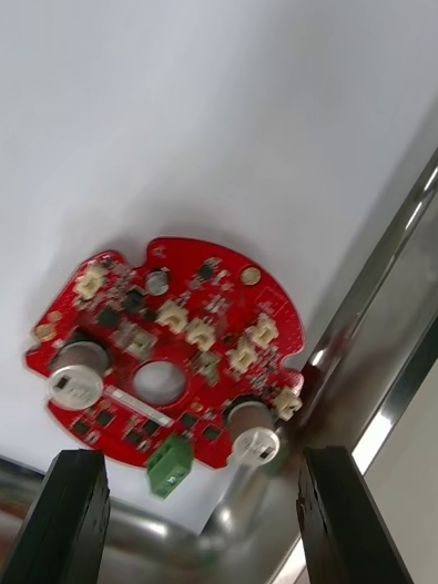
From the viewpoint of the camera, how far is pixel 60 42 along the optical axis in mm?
123

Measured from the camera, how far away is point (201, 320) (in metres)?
0.142

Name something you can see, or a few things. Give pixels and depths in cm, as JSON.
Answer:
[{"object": "round red circuit board", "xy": [167, 367], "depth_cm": 15.6}]

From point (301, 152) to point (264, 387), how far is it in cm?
8.4

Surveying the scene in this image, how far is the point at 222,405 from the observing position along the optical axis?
161 mm

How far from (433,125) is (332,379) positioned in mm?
102

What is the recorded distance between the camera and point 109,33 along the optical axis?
0.126 meters

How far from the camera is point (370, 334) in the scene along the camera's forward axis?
16.0 cm

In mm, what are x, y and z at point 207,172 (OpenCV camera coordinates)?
(-4, -40, 144)

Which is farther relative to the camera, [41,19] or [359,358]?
[359,358]

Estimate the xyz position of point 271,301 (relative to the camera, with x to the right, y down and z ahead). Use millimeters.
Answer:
(17, 3, 146)

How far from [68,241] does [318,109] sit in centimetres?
9.6

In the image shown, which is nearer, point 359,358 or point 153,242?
point 153,242

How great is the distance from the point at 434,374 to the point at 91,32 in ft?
0.615

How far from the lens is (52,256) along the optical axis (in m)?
0.140

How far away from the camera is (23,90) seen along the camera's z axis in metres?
0.125

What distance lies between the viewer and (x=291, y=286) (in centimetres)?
16.3

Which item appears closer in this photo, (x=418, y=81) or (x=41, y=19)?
(x=41, y=19)
